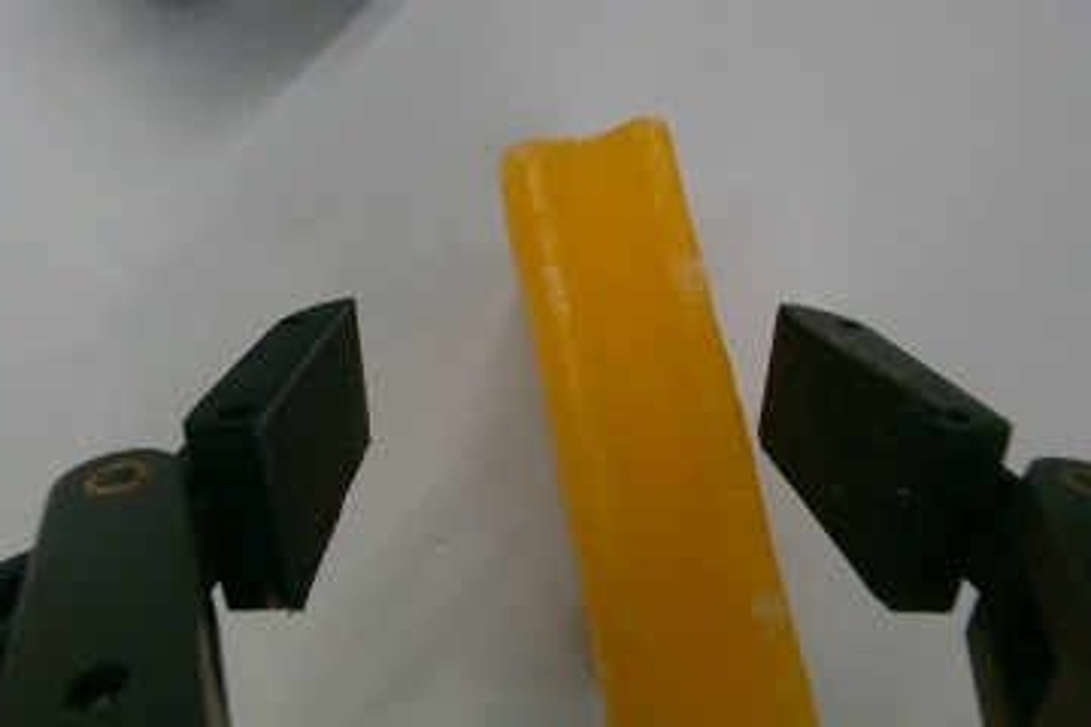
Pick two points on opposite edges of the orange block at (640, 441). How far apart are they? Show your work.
True size ≈ 3.0 cm
Opposite edges: (558, 460), (744, 417)
Apparent size = √((744 - 558)² + (460 - 417)²) = 191 px
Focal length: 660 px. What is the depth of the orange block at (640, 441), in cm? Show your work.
Distance from the camera = focal length × true size / apparent size = 660 × 3.0 / 191 = 10.4 cm
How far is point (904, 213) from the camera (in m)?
0.175
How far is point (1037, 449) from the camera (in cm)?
16.3
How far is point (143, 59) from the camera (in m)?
0.192
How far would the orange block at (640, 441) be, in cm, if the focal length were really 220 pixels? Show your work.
Distance from the camera = focal length × true size / apparent size = 220 × 3.0 / 191 = 3.5 cm
